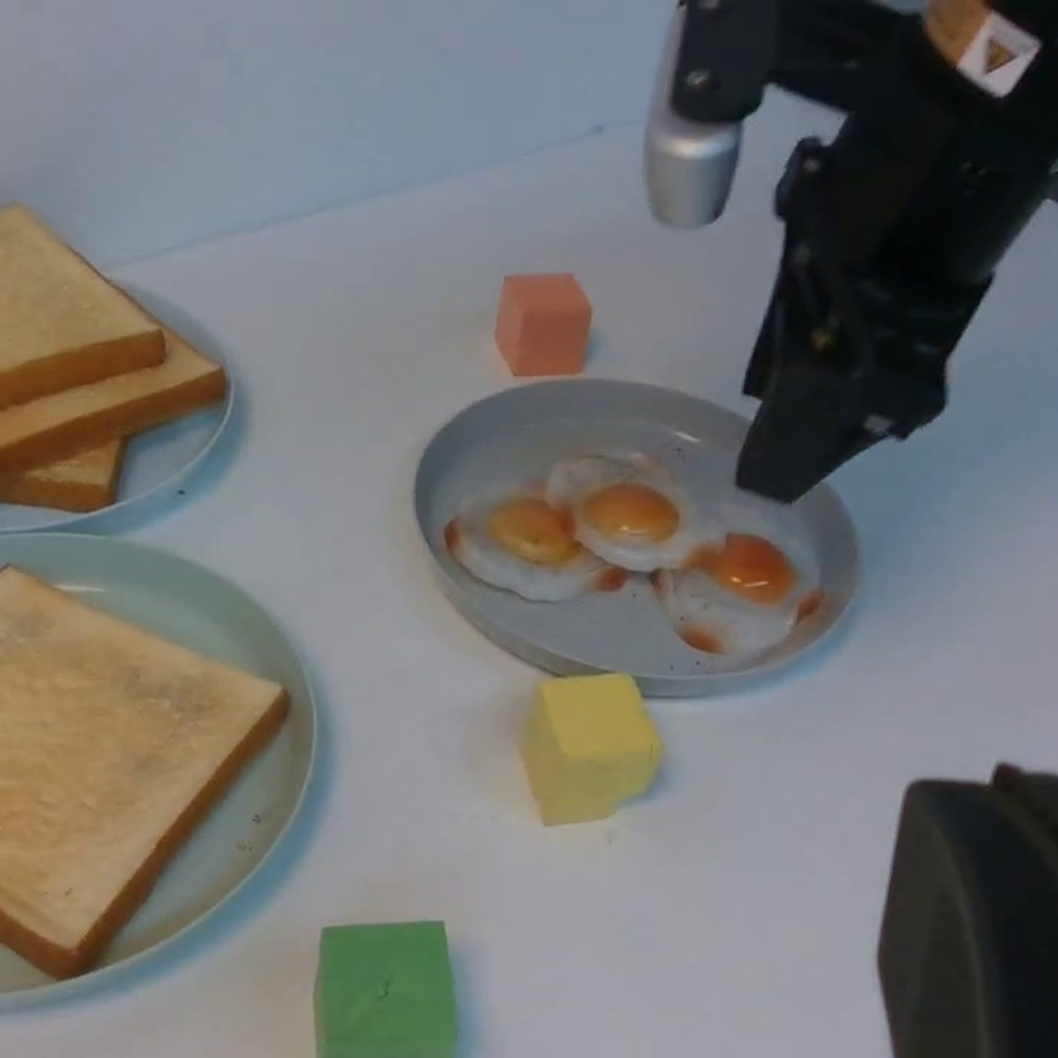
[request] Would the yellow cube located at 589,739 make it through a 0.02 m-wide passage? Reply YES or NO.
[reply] NO
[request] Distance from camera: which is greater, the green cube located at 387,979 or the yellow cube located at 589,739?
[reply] the yellow cube
